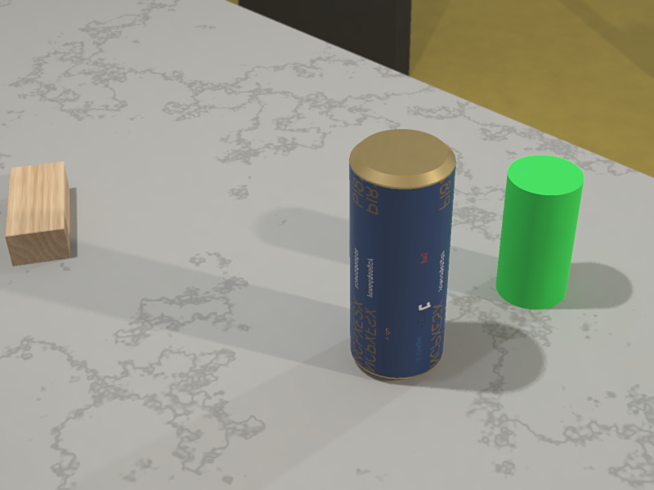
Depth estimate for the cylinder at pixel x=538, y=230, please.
57.0 centimetres.

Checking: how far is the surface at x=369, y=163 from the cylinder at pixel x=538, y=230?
13.3 centimetres.

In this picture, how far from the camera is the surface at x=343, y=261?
64.5 centimetres.

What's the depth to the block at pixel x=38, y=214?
65.3 centimetres.

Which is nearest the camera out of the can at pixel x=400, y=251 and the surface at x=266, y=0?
The can at pixel x=400, y=251.

